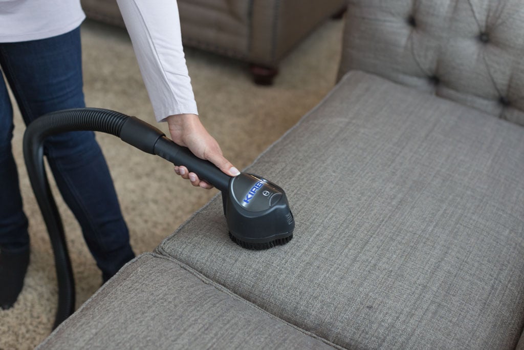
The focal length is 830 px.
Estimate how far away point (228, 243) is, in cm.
142.8
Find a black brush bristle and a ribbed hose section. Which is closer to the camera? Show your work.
Black brush bristle: pixel (261, 244), depth ≈ 139.2 cm
Ribbed hose section: pixel (44, 188), depth ≈ 161.5 cm
Depths: 139.2 < 161.5
Closer: black brush bristle
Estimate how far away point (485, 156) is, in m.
1.64
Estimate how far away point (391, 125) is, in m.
1.70
